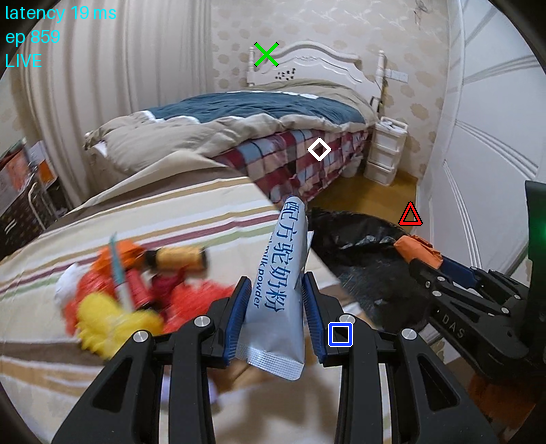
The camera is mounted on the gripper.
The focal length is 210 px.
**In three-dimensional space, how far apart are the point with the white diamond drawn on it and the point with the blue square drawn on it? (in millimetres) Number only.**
939

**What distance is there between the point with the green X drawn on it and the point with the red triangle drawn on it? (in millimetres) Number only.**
2298

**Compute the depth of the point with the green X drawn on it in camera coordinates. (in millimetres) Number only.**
1821

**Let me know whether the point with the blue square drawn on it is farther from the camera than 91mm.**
no

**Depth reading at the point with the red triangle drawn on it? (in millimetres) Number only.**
1399

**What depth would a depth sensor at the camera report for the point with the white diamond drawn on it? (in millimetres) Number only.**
897

